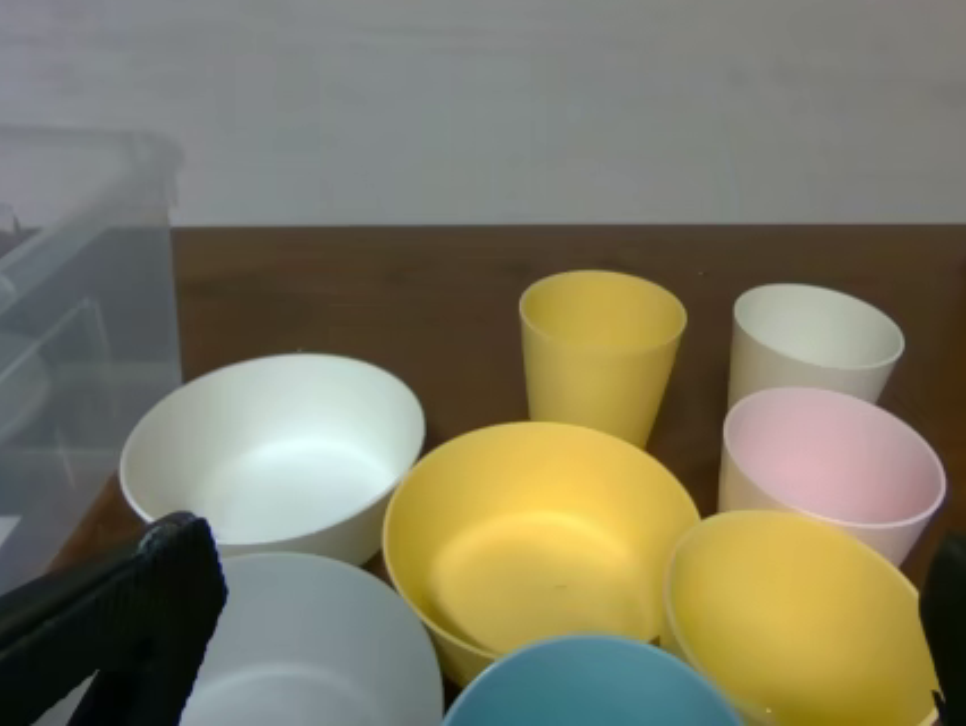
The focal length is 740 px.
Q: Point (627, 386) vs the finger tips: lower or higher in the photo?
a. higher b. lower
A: a
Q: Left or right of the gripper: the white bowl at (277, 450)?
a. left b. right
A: a
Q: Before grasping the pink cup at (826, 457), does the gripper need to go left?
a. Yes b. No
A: b
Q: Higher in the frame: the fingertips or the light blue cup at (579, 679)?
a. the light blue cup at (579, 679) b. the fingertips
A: b
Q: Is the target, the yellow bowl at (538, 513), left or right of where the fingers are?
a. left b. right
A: a
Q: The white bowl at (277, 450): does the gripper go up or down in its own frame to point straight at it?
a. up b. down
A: b
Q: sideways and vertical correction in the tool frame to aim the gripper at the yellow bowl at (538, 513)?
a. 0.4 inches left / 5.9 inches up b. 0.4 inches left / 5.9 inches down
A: b
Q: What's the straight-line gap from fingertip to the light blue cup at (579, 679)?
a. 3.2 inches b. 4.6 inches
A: b
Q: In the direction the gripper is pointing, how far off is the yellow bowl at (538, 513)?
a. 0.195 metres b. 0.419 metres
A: a
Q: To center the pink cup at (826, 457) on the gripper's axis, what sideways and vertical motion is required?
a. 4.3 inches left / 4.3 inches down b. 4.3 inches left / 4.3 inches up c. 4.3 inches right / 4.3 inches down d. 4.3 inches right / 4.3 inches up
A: c
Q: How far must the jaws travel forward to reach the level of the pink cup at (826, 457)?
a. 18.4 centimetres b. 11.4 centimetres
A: a
